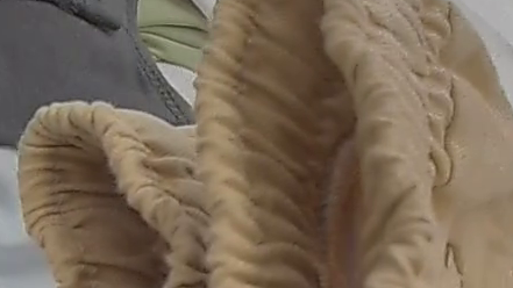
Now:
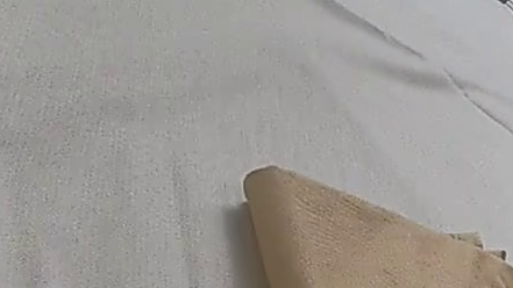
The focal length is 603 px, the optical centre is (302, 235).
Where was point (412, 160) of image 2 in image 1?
out of view
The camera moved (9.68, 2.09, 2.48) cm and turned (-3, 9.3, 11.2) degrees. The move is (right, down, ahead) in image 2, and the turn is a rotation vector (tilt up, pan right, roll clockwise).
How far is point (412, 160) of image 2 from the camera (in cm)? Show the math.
Match in image 1: out of view, so can't triangulate
Estimated depth ≈ 46.9 cm
